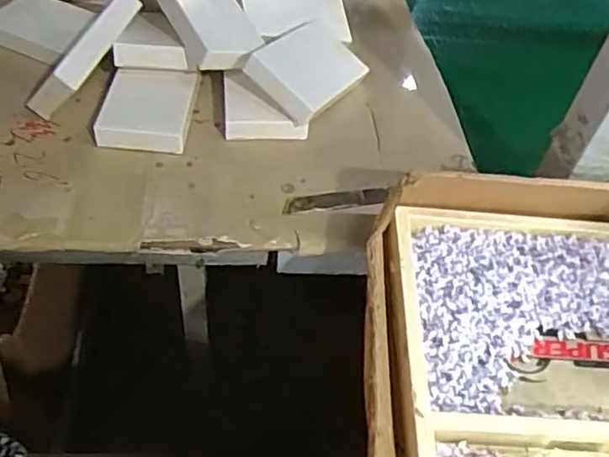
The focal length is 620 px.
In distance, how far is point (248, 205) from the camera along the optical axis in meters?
0.490

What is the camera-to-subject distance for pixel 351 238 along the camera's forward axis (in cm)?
47.3

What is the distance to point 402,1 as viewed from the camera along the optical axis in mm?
729

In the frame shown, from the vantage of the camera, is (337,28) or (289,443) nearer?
(337,28)

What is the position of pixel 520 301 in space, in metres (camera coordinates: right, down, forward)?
(0.146, 0.049, 0.420)

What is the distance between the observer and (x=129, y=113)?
517mm

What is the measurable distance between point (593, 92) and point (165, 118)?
1.077 feet

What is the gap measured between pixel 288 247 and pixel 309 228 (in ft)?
0.078

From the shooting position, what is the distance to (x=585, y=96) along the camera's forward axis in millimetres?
442

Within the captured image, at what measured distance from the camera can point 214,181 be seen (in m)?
0.505

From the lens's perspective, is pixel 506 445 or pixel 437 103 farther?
pixel 437 103

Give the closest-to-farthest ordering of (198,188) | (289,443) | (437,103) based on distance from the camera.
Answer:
1. (198,188)
2. (437,103)
3. (289,443)

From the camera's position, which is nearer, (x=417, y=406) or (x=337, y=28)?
(x=417, y=406)

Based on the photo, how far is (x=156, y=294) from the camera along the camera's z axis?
1124 millimetres

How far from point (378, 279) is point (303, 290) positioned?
83.4 centimetres

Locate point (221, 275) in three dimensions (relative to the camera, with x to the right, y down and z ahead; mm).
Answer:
(-168, 94, 1256)

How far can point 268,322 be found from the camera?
1272mm

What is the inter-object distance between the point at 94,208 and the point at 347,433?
73.4 centimetres

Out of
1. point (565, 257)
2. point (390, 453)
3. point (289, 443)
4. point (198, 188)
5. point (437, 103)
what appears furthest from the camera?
point (289, 443)

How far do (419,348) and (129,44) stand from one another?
0.356 meters

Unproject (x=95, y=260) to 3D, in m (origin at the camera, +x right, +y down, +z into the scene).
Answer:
(-0.157, 0.024, 0.466)

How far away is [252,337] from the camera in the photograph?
1286mm

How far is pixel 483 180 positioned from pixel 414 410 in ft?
0.575
